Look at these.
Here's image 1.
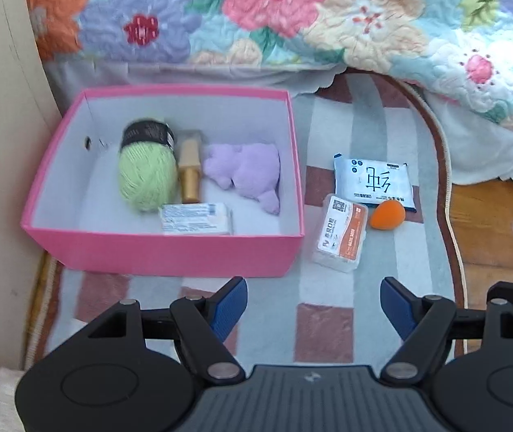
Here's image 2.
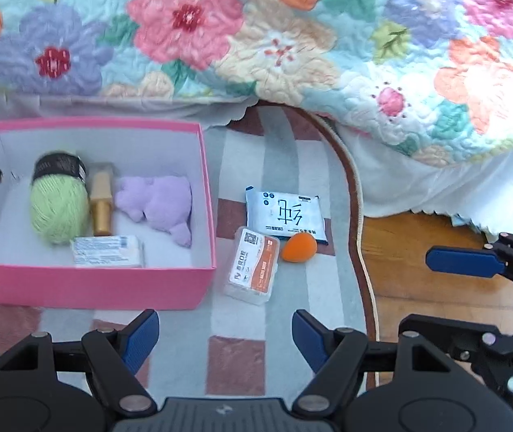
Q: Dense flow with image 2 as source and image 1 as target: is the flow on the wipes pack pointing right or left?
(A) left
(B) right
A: (B) right
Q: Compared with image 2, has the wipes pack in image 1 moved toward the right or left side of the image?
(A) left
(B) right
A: (B) right
